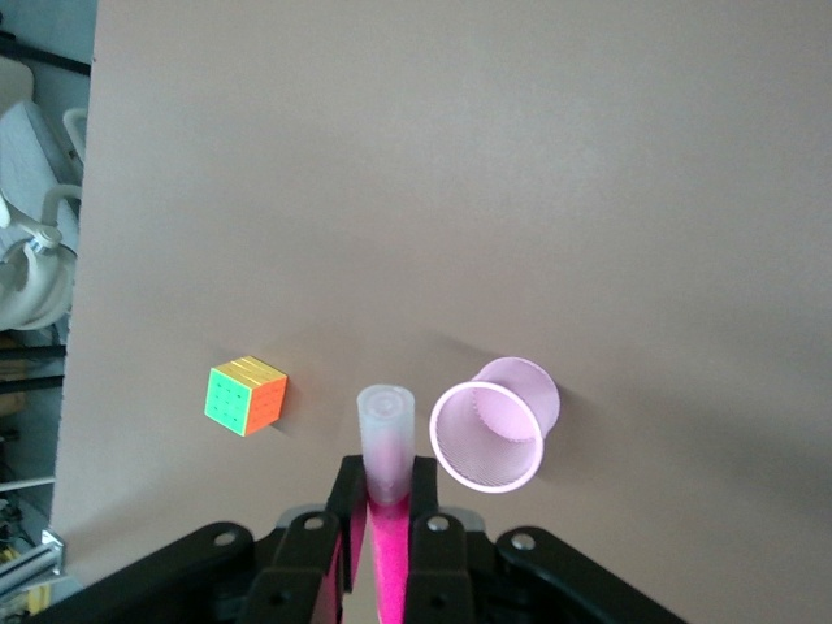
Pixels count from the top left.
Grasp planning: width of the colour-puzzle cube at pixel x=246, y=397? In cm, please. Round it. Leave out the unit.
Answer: 8
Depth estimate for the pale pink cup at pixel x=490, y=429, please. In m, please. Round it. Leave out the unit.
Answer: 0.48
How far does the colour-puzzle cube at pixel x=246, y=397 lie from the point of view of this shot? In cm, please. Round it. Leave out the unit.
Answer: 53
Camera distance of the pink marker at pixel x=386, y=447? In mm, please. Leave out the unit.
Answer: 143
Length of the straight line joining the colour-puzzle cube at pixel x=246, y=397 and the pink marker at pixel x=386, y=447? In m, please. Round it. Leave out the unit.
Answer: 0.43
